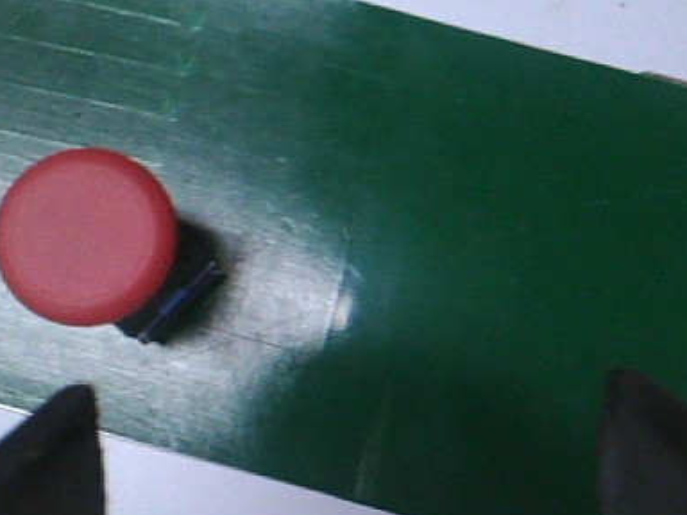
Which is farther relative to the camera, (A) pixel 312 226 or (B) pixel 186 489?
(B) pixel 186 489

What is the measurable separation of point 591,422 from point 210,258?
0.397ft

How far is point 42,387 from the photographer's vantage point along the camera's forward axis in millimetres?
253

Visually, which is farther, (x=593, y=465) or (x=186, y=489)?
(x=186, y=489)

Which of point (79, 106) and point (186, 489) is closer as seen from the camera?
point (79, 106)

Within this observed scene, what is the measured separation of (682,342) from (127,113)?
0.586 ft

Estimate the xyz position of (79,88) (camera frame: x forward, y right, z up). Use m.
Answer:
(0.262, -0.079, 0.051)

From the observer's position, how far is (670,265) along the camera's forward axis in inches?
10.48

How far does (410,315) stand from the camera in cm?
26.1

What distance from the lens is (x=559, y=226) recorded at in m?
0.266

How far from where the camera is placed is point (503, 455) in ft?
0.846

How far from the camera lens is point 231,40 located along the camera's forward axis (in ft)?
0.873

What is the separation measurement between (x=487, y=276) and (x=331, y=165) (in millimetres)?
57

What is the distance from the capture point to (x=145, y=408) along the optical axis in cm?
25.4

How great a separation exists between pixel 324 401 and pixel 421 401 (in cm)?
2.8

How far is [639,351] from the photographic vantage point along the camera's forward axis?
26.3 centimetres

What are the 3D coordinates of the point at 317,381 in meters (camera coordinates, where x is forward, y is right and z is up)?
(0.257, -0.007, -0.036)

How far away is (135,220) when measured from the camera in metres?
0.180

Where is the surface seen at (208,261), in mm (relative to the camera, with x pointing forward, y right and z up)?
(258, -39, -1)

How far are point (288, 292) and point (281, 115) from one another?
54 mm

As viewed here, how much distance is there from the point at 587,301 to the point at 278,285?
9.2 cm
